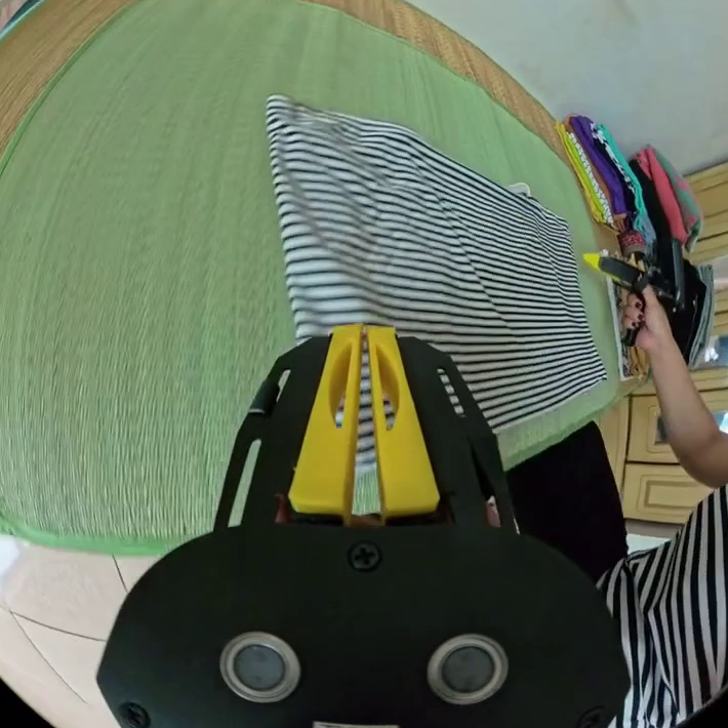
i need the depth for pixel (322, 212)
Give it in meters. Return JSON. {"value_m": 0.208}
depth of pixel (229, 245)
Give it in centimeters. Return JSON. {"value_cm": 18.4}
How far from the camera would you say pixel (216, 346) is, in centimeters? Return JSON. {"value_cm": 18.0}
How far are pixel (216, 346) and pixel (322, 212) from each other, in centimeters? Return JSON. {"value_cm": 13.0}
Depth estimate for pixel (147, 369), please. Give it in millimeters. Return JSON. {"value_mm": 157}
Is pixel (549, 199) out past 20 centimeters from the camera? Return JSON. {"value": true}
